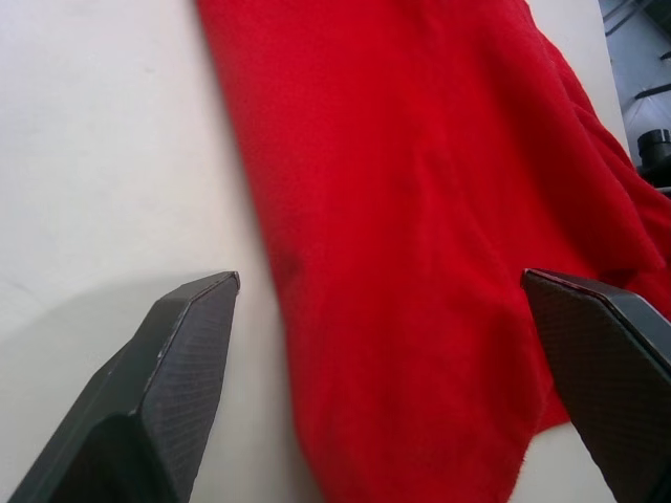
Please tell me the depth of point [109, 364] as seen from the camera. About 62 mm from the camera.
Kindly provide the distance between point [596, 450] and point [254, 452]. The distance is about 68 mm.
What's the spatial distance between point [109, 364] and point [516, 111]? Roughly 172 mm.
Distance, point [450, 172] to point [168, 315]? They're about 96 mm apart.
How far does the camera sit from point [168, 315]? The camera is 68 mm from point [168, 315].
